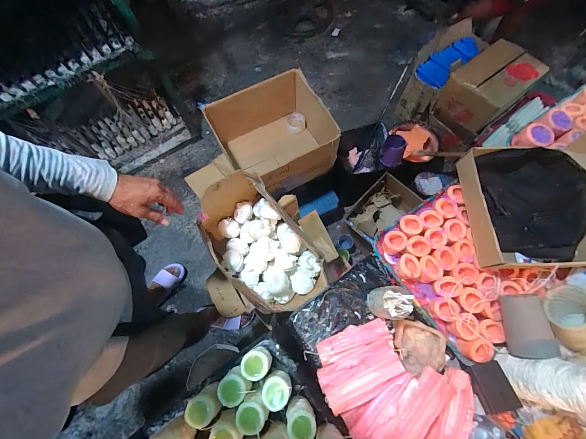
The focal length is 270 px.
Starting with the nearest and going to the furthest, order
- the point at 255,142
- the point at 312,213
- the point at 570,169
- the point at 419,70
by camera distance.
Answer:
the point at 570,169 < the point at 312,213 < the point at 255,142 < the point at 419,70

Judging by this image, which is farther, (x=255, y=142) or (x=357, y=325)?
(x=255, y=142)

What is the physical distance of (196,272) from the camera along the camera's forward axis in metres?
1.348

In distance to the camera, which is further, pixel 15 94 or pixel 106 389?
pixel 15 94

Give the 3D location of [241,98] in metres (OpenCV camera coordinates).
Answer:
(-0.201, -0.476, 1.076)

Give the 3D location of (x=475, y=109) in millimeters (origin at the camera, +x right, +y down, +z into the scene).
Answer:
(842, -508, 1259)

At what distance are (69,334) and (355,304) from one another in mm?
524

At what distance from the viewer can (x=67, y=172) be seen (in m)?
0.448

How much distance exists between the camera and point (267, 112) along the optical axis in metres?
1.199

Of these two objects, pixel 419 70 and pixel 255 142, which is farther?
pixel 419 70

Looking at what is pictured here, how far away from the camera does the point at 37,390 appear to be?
22.0cm

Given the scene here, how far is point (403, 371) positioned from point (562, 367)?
253 millimetres

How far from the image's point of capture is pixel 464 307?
23.24 inches

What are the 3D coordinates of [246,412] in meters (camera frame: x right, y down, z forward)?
(-0.083, 0.346, 0.489)

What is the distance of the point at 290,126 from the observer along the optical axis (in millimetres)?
1195

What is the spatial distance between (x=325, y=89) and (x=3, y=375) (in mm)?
1824

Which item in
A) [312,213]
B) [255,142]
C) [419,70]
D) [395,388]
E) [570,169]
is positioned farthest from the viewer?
[419,70]

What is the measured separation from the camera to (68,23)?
1011 mm

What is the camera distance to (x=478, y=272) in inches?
23.37

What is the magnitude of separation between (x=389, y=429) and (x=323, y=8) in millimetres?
2289

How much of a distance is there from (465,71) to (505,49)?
0.837ft

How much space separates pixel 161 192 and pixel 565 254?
2.687 ft

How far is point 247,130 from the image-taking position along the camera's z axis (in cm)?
121.9
